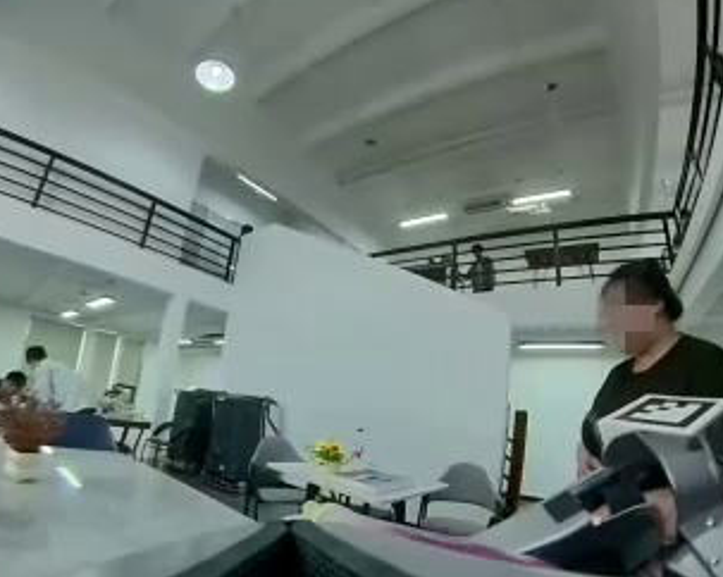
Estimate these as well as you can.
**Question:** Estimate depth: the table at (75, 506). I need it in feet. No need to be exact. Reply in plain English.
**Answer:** Roughly 2 ft.

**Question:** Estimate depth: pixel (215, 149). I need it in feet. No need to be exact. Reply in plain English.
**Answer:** Roughly 18 ft.

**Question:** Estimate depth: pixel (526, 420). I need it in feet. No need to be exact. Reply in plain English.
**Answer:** Roughly 13 ft.

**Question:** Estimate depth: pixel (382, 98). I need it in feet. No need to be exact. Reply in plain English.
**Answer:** Roughly 19 ft.

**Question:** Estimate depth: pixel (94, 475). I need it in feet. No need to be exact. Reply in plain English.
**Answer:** Roughly 3 ft.

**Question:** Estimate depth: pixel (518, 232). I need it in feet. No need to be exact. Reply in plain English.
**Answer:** Roughly 16 ft.

